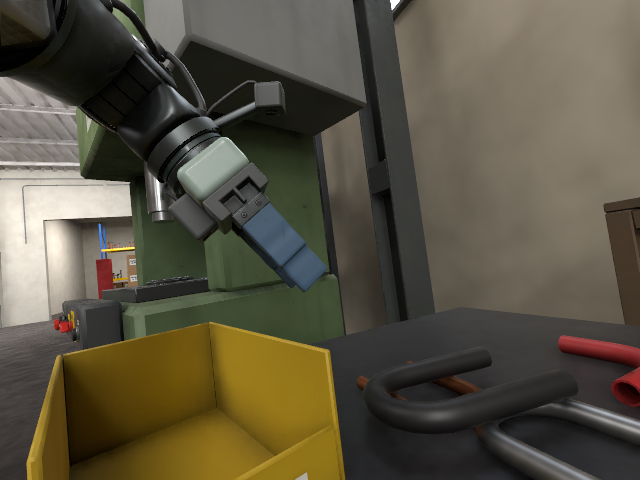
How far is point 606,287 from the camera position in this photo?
3.747 ft

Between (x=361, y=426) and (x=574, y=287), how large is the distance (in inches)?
53.66

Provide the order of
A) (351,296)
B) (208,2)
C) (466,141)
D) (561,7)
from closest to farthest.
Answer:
(208,2) → (561,7) → (466,141) → (351,296)

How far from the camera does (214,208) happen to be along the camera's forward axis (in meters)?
0.23

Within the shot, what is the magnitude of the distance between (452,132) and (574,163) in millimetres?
635

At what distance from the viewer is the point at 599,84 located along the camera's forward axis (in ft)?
3.65

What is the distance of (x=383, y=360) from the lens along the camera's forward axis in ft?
1.48

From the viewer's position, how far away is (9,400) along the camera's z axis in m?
2.76

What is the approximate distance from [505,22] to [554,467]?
178.3 centimetres

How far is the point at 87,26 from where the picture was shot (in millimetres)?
176

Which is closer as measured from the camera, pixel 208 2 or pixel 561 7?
pixel 208 2

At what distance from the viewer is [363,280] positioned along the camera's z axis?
2.65m

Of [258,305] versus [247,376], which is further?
[258,305]

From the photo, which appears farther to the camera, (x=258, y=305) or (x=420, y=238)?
(x=420, y=238)

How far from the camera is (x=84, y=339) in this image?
0.83 metres

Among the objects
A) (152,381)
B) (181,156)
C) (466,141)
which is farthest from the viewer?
(466,141)

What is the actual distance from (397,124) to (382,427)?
1.45 m

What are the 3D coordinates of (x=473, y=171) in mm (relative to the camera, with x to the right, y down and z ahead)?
(795, -355, 1602)

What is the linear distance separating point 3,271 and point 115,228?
28.121 ft

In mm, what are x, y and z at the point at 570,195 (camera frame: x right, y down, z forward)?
(988, -176, 1221)

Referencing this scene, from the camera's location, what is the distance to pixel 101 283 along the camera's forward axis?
1359.8 cm

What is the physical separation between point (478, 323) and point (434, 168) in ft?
4.68

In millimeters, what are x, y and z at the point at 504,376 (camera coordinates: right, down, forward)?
(210, 155, 352)
